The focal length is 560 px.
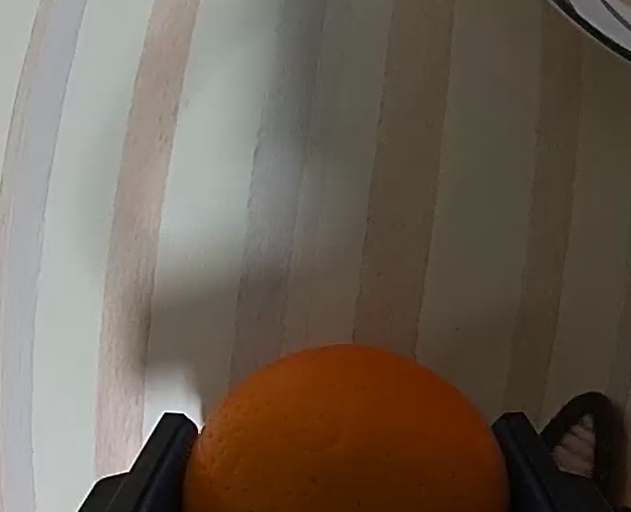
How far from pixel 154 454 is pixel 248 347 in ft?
0.15

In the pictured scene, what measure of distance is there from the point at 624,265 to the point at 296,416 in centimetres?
9.1

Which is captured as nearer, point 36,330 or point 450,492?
point 450,492

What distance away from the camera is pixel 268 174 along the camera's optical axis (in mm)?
133

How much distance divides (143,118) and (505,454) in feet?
0.37

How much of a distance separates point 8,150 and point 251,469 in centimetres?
11.4

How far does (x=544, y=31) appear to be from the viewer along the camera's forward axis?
12.6cm

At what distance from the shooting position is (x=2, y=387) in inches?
5.52

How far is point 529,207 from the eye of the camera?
126mm

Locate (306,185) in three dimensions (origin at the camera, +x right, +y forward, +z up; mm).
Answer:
(-2, 132, 17)

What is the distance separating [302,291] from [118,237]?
0.05 m

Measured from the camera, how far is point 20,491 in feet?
0.46

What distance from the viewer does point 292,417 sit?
8.7 centimetres

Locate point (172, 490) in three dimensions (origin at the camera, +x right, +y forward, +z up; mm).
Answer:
(-26, 92, -42)

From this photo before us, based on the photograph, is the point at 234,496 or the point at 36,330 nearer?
the point at 234,496

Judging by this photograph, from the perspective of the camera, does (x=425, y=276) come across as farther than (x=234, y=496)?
Yes

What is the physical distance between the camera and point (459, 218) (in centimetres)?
12.8

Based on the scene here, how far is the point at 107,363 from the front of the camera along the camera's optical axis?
0.14m

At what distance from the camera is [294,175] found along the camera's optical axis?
5.19 inches

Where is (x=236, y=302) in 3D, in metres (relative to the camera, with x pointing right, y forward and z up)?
(-0.019, 0.133, -0.011)

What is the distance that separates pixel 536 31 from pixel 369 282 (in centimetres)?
7.6
